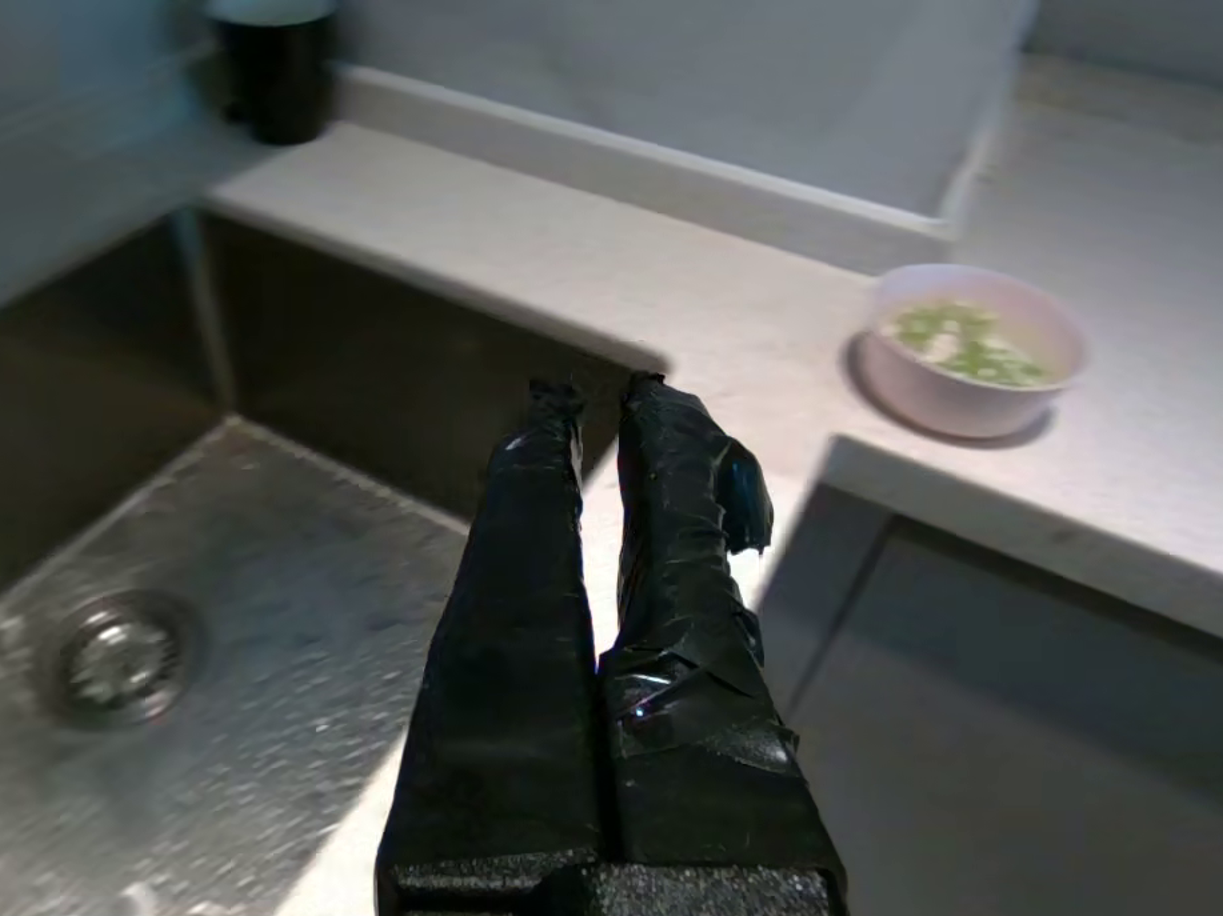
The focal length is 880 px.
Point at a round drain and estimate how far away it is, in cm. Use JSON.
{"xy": [122, 662], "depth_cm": 59.7}
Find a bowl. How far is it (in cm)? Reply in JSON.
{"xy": [951, 404], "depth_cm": 45.8}
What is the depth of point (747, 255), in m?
0.604
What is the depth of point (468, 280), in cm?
57.3
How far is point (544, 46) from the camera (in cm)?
61.9
